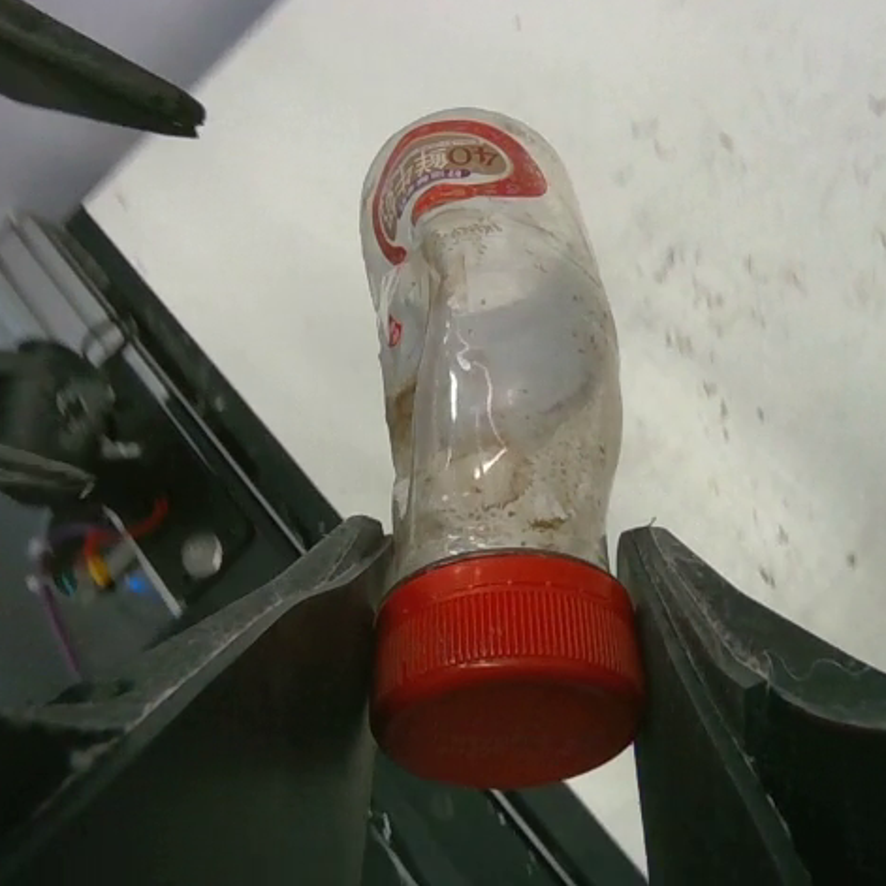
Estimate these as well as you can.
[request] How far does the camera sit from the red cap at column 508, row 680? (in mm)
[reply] 105mm
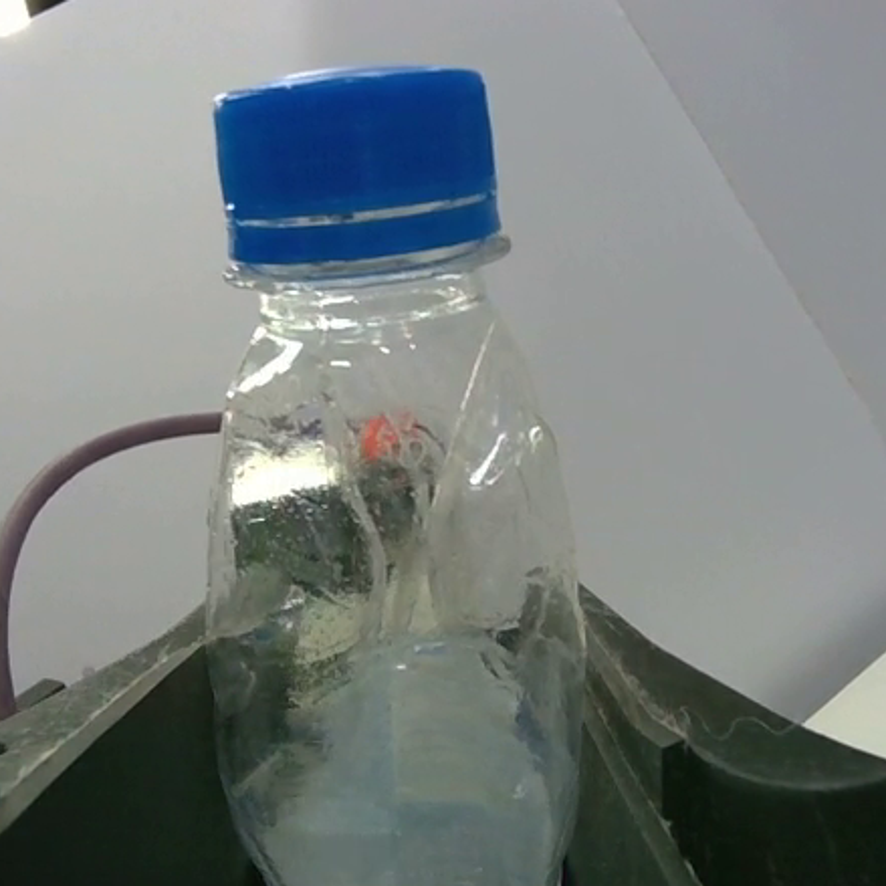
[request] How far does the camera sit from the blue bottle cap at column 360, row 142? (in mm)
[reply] 83mm
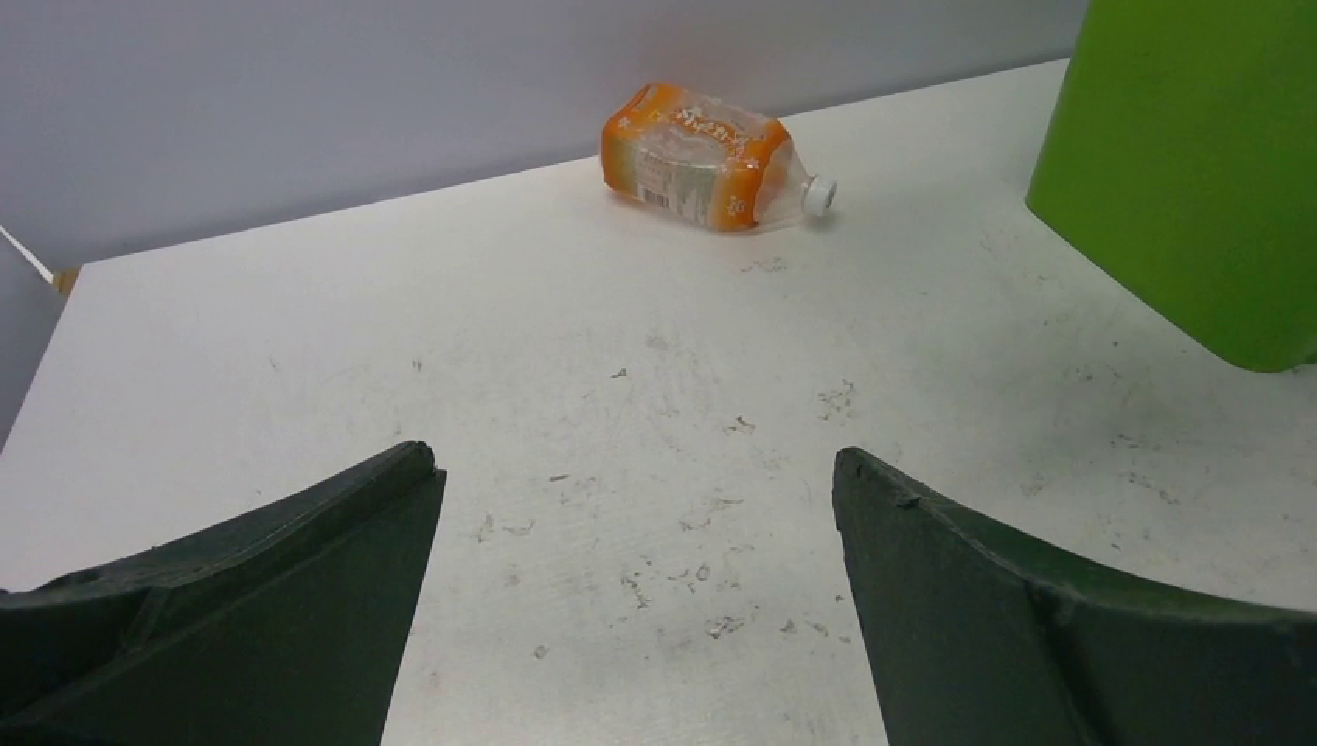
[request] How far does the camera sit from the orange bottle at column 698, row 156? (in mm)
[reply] 539mm
